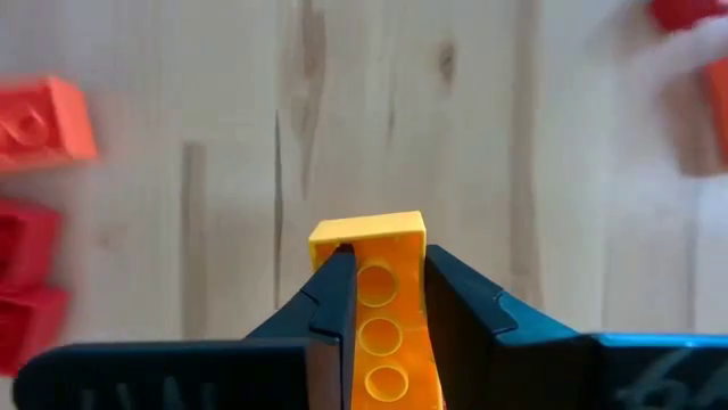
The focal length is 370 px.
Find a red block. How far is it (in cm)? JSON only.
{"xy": [29, 221], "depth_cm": 14.9}
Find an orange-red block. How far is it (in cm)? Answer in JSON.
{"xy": [47, 134], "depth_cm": 15.0}
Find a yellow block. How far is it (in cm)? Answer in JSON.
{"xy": [395, 371], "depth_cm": 10.3}
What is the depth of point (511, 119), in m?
0.193
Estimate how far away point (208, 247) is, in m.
0.178
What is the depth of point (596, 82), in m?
0.198
